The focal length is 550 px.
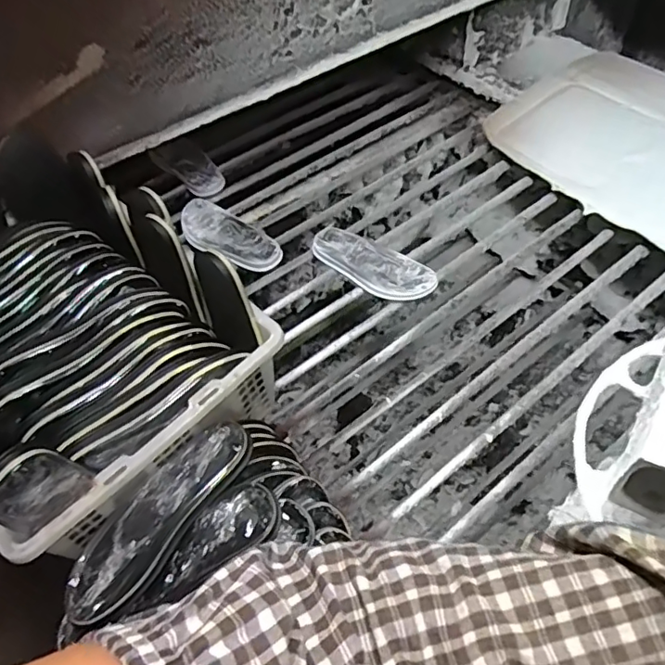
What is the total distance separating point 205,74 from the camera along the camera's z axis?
90.2 cm

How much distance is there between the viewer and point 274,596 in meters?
0.257

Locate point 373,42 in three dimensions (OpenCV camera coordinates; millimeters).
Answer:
(79, -560, 1061)

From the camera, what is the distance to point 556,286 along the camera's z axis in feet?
4.612

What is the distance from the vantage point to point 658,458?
34.9 centimetres

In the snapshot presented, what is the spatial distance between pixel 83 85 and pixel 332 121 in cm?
66.1

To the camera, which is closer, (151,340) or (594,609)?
(594,609)

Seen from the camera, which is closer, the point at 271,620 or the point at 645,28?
the point at 271,620

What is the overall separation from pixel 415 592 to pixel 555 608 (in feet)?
0.218

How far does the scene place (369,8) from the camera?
1022mm

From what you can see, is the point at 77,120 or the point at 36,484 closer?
the point at 36,484

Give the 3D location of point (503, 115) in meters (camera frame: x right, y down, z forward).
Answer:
(0.361, -0.458, 1.161)

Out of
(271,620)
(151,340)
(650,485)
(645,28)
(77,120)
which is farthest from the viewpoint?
(645,28)

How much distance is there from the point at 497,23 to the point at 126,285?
1074 mm

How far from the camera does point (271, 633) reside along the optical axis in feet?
0.795

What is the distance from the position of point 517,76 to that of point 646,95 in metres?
0.272

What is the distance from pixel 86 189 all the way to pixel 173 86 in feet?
0.904

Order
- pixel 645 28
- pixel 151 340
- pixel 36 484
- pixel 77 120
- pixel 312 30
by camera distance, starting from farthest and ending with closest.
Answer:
1. pixel 645 28
2. pixel 312 30
3. pixel 77 120
4. pixel 151 340
5. pixel 36 484

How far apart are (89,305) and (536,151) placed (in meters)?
0.877

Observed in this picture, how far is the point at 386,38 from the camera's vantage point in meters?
1.082

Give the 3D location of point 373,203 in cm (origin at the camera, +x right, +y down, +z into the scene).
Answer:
(9.4, -29.6, 126.2)

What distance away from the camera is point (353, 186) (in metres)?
1.219

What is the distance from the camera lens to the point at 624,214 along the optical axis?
3.265 feet
